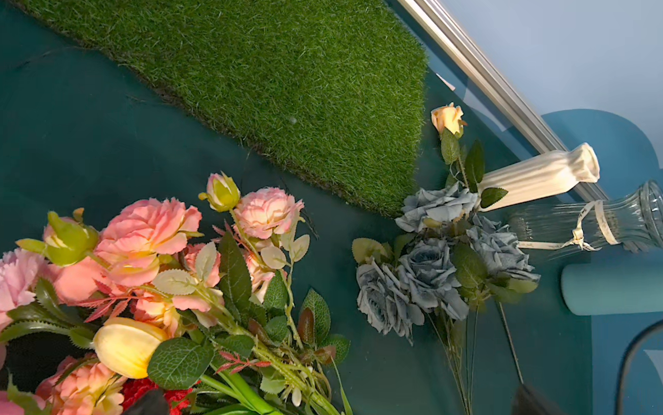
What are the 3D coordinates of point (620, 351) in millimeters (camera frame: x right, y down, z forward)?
(602, 279, 705)

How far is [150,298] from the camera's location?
24.2 cm

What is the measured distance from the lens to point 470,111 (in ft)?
2.023

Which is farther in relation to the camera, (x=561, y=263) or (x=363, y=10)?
(x=561, y=263)

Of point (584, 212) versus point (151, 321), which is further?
point (584, 212)

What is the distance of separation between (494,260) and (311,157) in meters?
0.233

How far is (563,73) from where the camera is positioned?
550 millimetres

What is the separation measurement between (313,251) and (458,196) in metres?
0.186

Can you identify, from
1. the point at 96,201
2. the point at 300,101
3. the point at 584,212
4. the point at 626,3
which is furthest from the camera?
the point at 584,212

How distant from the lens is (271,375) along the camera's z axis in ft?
0.974

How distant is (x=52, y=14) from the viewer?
29.3 centimetres

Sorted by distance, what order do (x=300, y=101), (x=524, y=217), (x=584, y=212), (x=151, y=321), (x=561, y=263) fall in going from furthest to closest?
(x=561, y=263) > (x=524, y=217) > (x=584, y=212) > (x=300, y=101) > (x=151, y=321)

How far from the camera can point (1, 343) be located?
22.0 centimetres

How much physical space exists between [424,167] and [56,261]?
44.3 cm

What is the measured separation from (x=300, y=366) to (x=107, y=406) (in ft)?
0.474

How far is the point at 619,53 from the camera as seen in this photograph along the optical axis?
0.498m

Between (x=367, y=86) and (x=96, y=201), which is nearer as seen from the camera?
(x=96, y=201)

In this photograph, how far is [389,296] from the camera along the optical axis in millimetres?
392

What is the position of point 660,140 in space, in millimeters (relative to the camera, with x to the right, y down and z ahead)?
(590, -113, 597)

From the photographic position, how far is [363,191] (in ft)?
1.433

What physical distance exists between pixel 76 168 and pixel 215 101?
0.133m

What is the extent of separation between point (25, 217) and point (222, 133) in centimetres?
16.8

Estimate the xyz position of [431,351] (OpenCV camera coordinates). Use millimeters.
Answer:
(136, 181, 466)
